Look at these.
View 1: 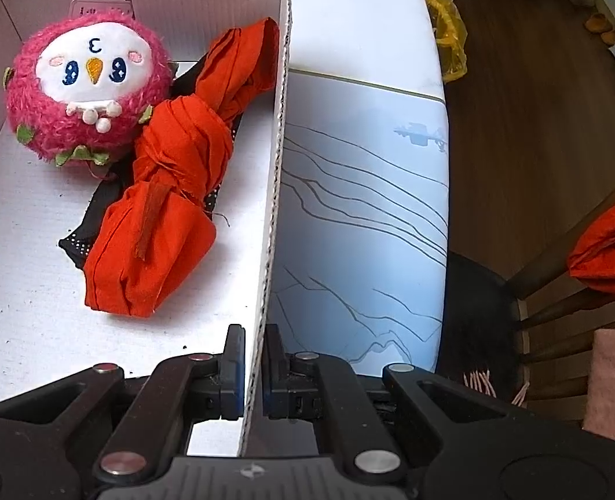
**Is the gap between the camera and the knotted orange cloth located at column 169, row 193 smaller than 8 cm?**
No

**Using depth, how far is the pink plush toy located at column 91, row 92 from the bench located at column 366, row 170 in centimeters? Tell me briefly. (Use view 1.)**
It comes to 16.2 cm.

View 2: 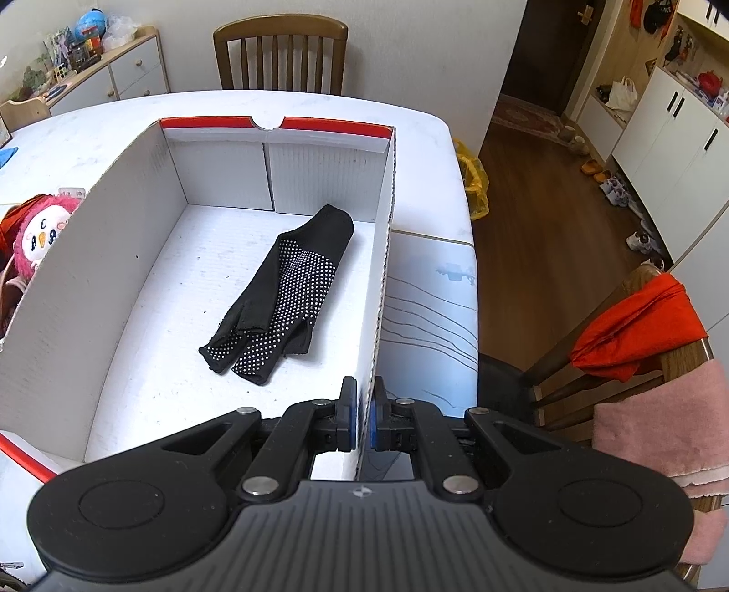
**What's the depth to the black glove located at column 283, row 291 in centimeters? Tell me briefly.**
Somewhere near 24.9 cm.

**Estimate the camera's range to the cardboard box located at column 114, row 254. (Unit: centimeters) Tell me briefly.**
Looks like 21.5 cm.

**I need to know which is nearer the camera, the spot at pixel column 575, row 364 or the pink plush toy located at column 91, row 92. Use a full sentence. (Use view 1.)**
The pink plush toy located at column 91, row 92 sits closer.

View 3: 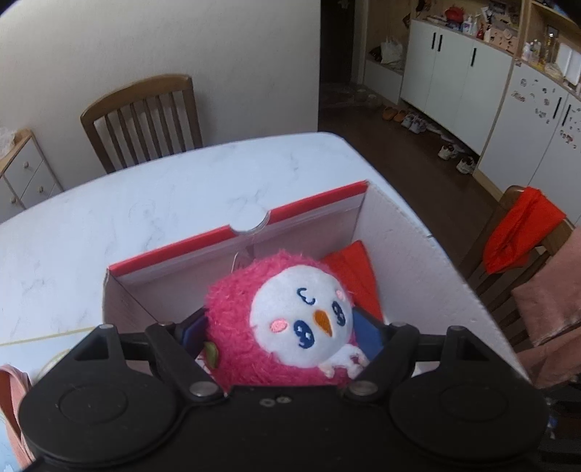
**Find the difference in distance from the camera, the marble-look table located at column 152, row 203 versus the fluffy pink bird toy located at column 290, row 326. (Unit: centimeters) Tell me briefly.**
Roughly 23.8 cm.

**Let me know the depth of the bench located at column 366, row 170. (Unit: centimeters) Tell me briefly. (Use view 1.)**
It's 25.9 cm away.

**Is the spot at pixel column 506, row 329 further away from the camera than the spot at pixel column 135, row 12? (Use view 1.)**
Yes

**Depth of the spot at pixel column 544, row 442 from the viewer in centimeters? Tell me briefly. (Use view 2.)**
It's roughly 6.9 cm from the lens.

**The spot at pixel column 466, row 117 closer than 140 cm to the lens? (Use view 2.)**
Yes

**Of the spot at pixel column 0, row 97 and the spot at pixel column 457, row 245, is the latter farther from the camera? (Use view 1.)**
Yes

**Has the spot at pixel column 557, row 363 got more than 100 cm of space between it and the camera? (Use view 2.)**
No

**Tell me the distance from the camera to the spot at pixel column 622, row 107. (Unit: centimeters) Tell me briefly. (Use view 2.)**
157.0 cm.

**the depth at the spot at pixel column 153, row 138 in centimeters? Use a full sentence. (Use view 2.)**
The spot at pixel column 153, row 138 sits about 22.7 cm away.

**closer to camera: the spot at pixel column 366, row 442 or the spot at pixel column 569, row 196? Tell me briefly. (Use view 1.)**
The spot at pixel column 366, row 442 is closest.

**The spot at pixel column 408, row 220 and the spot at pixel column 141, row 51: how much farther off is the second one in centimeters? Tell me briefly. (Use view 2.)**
44.3 cm more distance.

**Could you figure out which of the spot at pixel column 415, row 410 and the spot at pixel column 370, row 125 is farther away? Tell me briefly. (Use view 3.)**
Farther: the spot at pixel column 370, row 125

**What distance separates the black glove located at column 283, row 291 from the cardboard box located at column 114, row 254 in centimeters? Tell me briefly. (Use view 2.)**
I'd say 14.2 cm.

